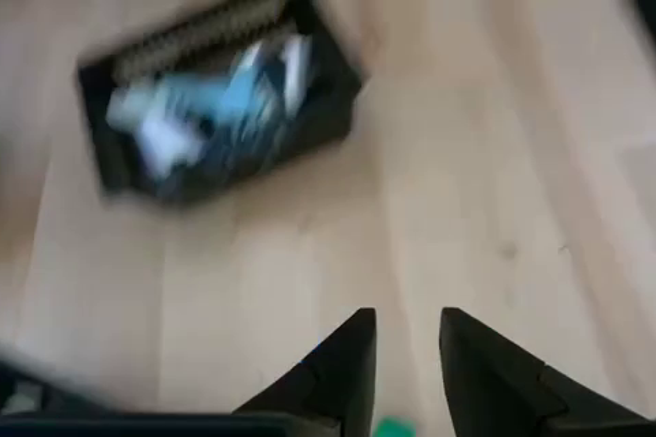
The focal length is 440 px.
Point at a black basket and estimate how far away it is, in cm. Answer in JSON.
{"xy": [207, 36], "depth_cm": 28.7}
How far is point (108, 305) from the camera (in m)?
0.267
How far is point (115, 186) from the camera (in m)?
0.237
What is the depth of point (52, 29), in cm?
37.4
